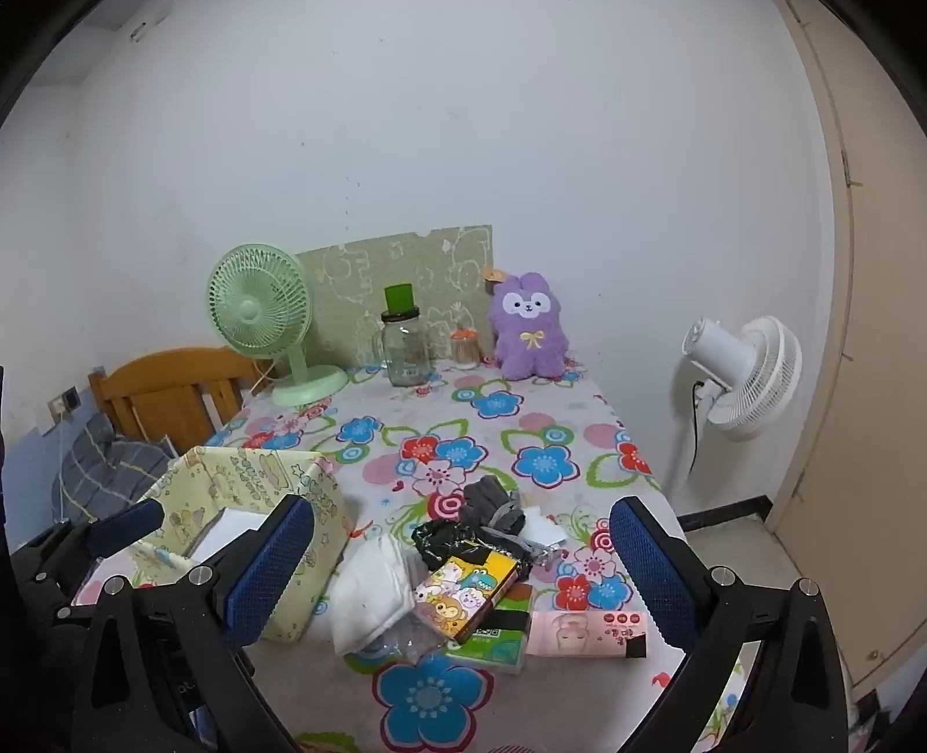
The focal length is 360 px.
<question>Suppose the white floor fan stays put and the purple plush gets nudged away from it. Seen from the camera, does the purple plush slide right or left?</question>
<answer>left</answer>
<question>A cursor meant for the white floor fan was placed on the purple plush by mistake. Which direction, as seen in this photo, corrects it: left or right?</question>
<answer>right</answer>
